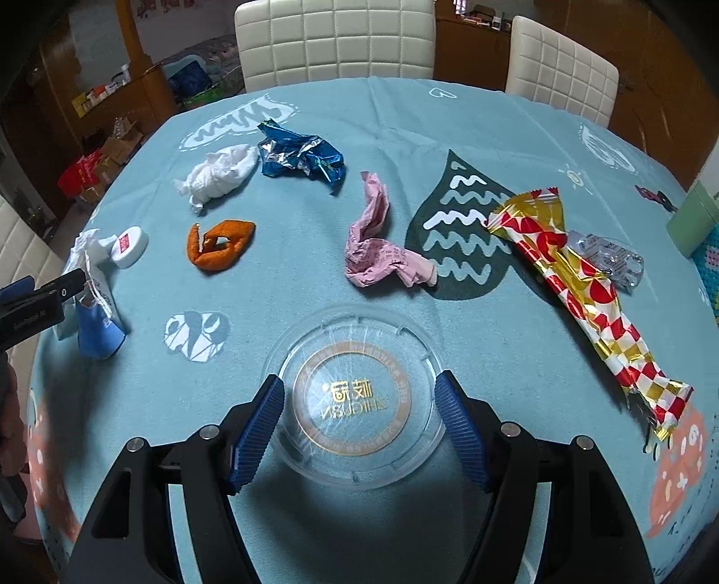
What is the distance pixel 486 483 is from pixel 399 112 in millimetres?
344

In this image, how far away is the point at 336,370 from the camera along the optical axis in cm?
13.4

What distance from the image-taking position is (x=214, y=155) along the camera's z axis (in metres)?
0.181

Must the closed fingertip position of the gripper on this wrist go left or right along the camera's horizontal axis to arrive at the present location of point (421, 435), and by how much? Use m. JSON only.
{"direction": "right", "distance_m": 0.028}

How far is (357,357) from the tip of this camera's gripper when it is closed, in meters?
0.013

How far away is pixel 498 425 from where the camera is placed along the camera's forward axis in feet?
0.254

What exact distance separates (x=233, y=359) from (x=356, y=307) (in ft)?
0.243

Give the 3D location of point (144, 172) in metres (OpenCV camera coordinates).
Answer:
(-0.282, -0.175, 0.249)

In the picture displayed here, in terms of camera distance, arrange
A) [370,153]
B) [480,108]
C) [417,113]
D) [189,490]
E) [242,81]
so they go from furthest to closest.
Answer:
[242,81]
[480,108]
[417,113]
[370,153]
[189,490]

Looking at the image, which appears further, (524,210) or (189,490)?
(524,210)

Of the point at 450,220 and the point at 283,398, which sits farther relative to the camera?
the point at 450,220

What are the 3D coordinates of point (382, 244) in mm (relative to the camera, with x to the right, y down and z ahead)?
(13, -35, 153)

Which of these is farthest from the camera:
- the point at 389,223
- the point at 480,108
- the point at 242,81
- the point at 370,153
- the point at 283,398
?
the point at 242,81

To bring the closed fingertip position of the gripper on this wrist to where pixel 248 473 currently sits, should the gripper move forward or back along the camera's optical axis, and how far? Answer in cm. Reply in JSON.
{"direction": "back", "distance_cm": 6.0}

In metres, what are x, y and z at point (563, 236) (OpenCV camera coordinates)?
(0.130, -0.044, 0.137)

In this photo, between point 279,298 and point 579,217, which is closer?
point 279,298

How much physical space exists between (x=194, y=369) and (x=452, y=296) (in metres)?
0.154

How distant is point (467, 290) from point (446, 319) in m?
0.024

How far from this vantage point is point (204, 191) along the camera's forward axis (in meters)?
0.180

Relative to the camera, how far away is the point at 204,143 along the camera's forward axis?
25.9 cm

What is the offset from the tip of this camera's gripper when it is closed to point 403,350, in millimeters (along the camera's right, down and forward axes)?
(21, -14, 9)

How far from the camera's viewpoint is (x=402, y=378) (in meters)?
0.132

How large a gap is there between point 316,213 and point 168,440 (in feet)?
0.574

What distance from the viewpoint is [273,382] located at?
0.356 feet

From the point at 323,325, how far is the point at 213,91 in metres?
2.639

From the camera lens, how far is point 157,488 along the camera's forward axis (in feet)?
0.168

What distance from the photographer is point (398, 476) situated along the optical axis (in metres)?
0.110
